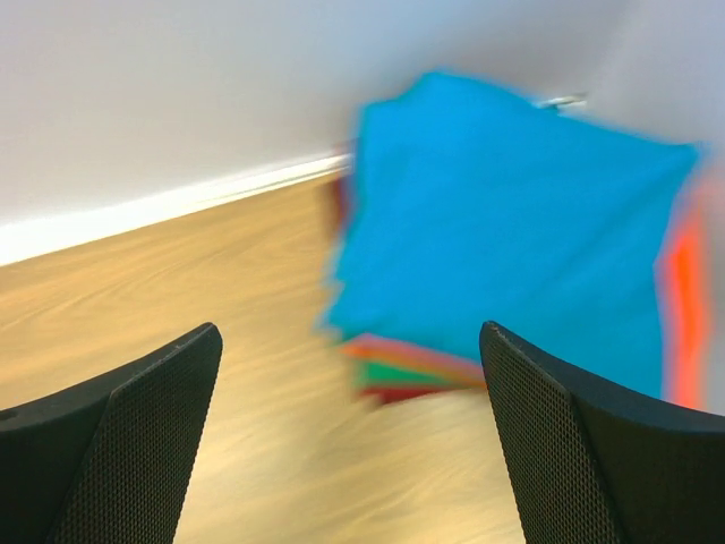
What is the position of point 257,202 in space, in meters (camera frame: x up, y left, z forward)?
(0.068, 0.101, 0.418)

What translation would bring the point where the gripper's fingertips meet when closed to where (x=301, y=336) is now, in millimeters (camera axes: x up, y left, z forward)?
(-34, 49, 236)

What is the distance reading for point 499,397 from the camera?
0.435 feet

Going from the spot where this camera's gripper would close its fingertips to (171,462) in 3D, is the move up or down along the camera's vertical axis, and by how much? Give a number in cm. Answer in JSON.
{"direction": "down", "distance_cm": 2.9}

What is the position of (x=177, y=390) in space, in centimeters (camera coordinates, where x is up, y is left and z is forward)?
(-3.1, 5.0, 11.7)

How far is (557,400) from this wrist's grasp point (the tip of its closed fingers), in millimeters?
74

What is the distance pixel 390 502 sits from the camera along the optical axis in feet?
1.146

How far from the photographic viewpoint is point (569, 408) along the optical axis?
86 mm

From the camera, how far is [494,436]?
1.181 ft

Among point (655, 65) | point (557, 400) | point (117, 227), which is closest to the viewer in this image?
point (557, 400)

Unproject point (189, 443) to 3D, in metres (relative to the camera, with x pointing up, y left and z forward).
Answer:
(-0.047, 0.049, 0.124)

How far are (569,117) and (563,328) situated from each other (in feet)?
0.544

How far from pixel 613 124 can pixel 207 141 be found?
1.174ft

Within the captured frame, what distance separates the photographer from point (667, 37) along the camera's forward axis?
0.321 meters

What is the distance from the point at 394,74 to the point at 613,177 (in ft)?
0.599

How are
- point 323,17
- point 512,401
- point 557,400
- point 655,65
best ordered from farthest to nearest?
point 655,65, point 323,17, point 512,401, point 557,400

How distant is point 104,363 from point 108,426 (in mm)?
347

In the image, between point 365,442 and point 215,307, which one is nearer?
point 365,442

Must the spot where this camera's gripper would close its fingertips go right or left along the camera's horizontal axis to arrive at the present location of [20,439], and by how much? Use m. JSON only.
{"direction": "left", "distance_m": 0.045}

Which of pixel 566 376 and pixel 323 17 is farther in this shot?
pixel 323 17

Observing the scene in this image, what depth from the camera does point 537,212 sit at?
0.311m

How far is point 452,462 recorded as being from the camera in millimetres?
356

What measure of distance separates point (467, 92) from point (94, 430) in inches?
13.01

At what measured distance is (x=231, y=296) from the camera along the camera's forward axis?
1.296 ft

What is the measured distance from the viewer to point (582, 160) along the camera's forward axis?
32.3 cm

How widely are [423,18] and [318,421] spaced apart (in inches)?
12.32

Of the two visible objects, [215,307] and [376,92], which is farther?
[215,307]
